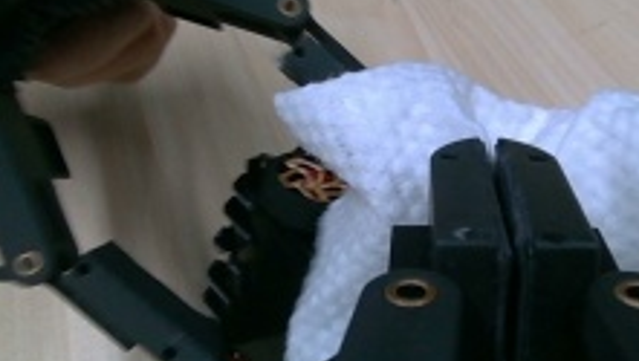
Determine whether the surface at (172, 148) or the surface at (336, 218) is closer to the camera.
A. the surface at (172, 148) B. the surface at (336, 218)
=> B
Farther one, the surface at (429, 348) or the surface at (371, 128)?
A. the surface at (371, 128) B. the surface at (429, 348)
=> A
Does the gap between the lens and the surface at (39, 215) exceed 0.2 m?
A. Yes B. No
=> B
please estimate depth for the surface at (339, 270)
A. 0.106 m B. 0.209 m C. 0.149 m
=> A
From where this photo was taken, how far away is the surface at (452, 350)?
A. 0.130 m B. 0.194 m C. 0.059 m D. 0.088 m
=> C
